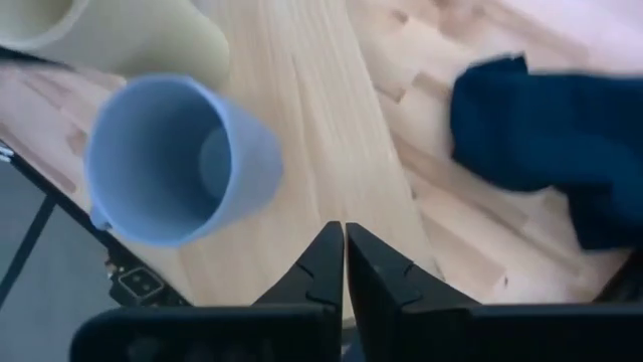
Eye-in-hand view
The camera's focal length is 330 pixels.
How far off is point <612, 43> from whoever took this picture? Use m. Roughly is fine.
0.32
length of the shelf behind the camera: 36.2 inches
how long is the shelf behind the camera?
36.2 inches
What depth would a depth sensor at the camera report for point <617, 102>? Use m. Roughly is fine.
0.31
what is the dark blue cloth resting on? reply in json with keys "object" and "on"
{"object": "dark blue cloth", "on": "wooden surface"}
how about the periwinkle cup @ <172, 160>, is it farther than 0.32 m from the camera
no
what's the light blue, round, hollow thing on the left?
a cup
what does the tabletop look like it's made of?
light wood
